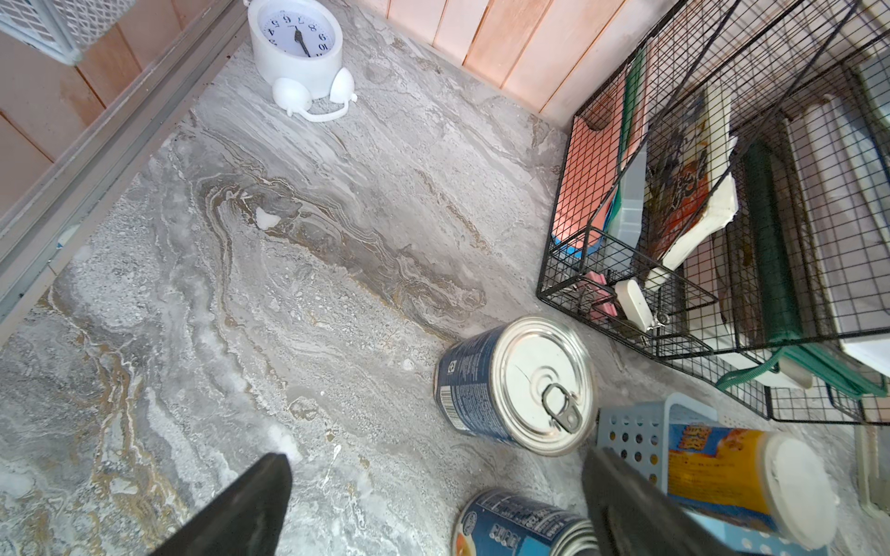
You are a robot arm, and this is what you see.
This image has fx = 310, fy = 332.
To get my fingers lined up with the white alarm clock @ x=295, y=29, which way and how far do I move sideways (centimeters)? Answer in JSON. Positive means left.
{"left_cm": 14.2}
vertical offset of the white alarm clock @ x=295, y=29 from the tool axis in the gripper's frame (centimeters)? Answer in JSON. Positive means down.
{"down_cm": -16.1}
